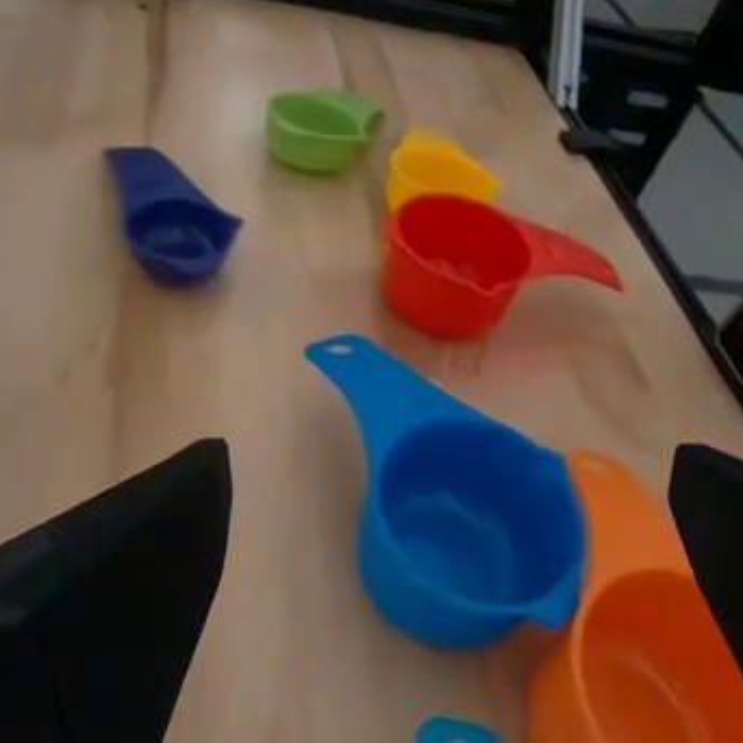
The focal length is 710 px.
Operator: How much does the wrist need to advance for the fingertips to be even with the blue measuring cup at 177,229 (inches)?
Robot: Around 10.3 in.
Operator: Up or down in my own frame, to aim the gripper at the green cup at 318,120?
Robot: Up.
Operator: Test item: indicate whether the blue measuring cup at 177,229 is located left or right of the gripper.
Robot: Left.
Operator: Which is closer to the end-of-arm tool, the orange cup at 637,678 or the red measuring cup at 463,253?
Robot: The orange cup.
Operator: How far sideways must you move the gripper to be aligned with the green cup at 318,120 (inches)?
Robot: Left 2.6 in.
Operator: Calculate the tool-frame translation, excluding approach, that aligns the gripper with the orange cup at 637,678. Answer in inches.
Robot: Right 3.1 in, then down 5.9 in.
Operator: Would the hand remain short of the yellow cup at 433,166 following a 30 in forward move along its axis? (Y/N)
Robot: N.
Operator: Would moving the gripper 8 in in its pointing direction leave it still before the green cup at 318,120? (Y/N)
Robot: Y.
